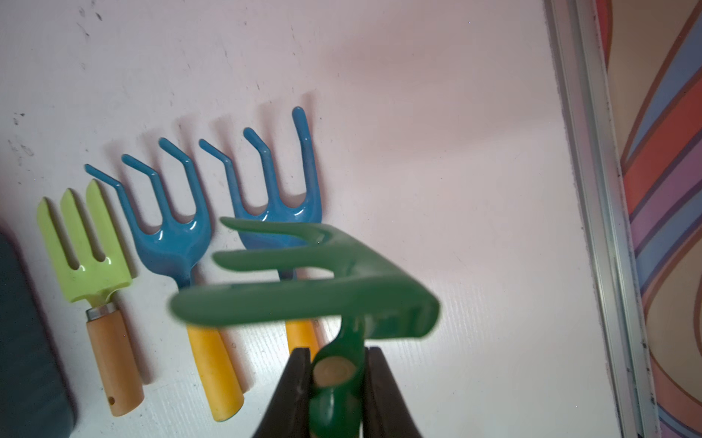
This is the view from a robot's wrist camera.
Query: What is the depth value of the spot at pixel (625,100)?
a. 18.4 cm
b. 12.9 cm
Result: a.
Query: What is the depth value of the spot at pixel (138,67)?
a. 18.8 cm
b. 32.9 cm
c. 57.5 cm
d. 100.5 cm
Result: a.
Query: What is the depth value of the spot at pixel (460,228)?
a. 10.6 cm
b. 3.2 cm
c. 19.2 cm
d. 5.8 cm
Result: c.
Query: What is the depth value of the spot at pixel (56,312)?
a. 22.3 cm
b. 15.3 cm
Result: a.
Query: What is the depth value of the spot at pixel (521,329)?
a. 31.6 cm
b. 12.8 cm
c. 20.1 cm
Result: c.
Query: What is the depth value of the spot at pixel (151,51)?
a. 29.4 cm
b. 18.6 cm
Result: b.
